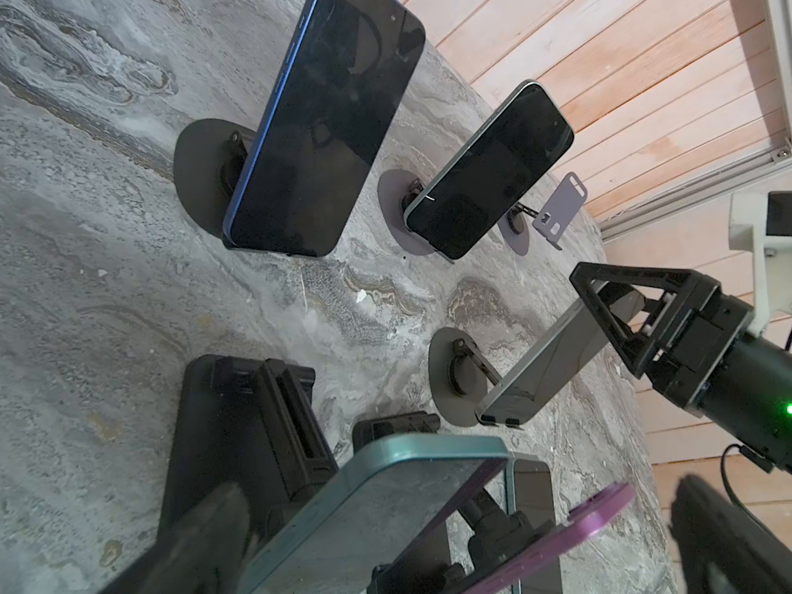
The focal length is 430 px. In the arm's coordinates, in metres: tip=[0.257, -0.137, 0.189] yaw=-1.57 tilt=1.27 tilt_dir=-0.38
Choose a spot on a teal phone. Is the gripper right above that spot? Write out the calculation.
Teal phone: pixel (388, 501)
Going straight down, the gripper lands at: (311, 517)
Error right in the image ≈ 0.023 m
Error up in the image ≈ 0.006 m
Image right, in the arm's axes = (cos(yaw), sin(yaw)) = (cos(-1.57), sin(-1.57)) = (0.001, -1.000)
Image up, in the arm's axes = (-sin(yaw), cos(yaw)) = (1.000, 0.001)
Move = error right × image right + error up × image up = 0.023 × (0.001, -1.000) + 0.006 × (1.000, 0.001) = (0.006, -0.023) m
New position = tip + move = (0.257, -0.137) + (0.006, -0.023) = (0.263, -0.160) m
Length of the move = √(0.006² + (-0.023)²) = 0.024 m
Lined up (within 0.02 m)? 0.024 ≥ 0.02, so no
